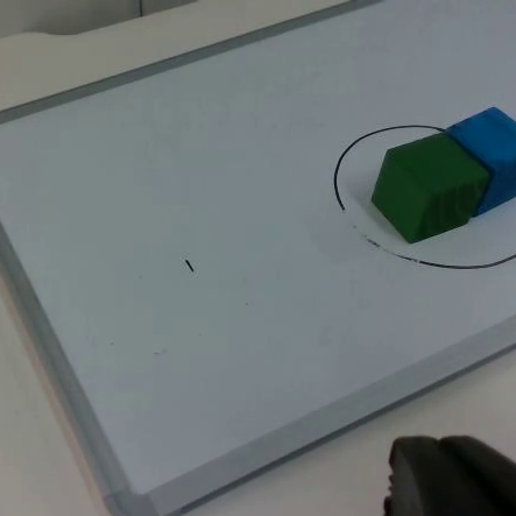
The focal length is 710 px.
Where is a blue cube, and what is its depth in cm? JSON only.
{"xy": [490, 134], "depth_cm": 49.9}
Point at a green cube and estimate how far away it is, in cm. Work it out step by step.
Position in the image: (430, 186)
Edges: (388, 152), (466, 222)
Apparent size = √((466 − 388)² + (222 − 152)²) = 105 px
Actual size ≈ 7.6 cm
Depth = focal length × actual size ÷ apparent size = 710 × 7.6 ÷ 105 = 51.4 cm
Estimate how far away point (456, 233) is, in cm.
51.1
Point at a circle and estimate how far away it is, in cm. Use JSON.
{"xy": [490, 241], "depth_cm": 50.5}
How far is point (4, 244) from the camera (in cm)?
52.8
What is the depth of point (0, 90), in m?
0.66
